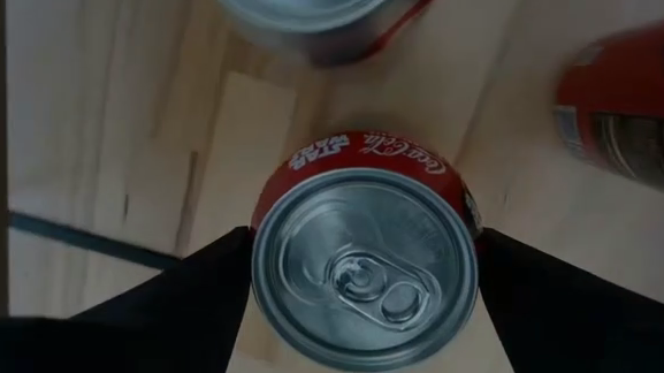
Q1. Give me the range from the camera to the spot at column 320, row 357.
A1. 9.5 cm.

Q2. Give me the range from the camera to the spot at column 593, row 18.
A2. 17.4 cm.

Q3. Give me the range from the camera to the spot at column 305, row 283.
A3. 9.3 cm.

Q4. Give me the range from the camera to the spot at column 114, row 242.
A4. 23.5 cm.

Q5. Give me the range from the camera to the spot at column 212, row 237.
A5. 22.6 cm.

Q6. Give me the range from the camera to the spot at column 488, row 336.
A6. 21.7 cm.

